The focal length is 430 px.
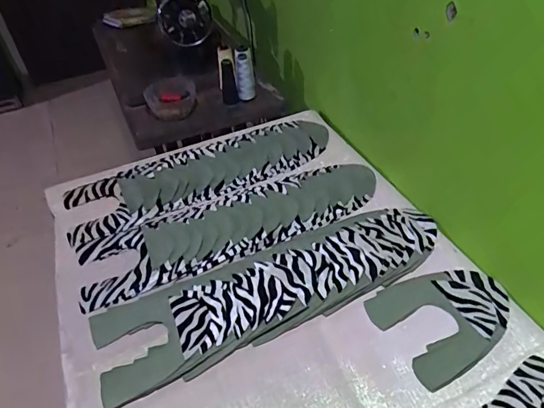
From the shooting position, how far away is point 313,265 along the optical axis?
690 mm

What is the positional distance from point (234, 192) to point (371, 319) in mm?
372

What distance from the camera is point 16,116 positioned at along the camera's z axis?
82.09 inches

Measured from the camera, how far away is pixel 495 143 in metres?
0.636

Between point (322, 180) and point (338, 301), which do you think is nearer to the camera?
point (338, 301)

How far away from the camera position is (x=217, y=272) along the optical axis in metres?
0.700

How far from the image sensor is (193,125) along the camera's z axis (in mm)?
1069

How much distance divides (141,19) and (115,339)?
1.178 metres

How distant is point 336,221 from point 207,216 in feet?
0.776

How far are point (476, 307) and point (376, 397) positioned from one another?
206 mm

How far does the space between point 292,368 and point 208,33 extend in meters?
0.974

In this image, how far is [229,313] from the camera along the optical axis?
2.091 ft

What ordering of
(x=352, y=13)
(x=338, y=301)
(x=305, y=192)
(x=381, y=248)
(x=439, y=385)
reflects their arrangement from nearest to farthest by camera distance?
(x=439, y=385) < (x=338, y=301) < (x=381, y=248) < (x=305, y=192) < (x=352, y=13)

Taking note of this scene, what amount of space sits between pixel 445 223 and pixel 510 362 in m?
0.258

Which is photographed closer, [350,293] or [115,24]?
[350,293]

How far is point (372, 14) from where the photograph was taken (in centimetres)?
119.4

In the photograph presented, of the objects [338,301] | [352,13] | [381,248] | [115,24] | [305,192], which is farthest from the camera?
[115,24]

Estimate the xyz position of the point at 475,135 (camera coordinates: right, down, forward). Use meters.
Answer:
(0.305, -0.103, 0.640)

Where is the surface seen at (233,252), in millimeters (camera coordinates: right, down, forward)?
(-65, 81, 728)

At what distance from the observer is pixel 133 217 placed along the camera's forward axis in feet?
2.606

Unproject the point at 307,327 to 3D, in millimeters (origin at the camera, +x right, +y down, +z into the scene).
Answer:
(51, 178, 616)

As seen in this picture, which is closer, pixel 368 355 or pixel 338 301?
pixel 368 355

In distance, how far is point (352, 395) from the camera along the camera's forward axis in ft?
1.779
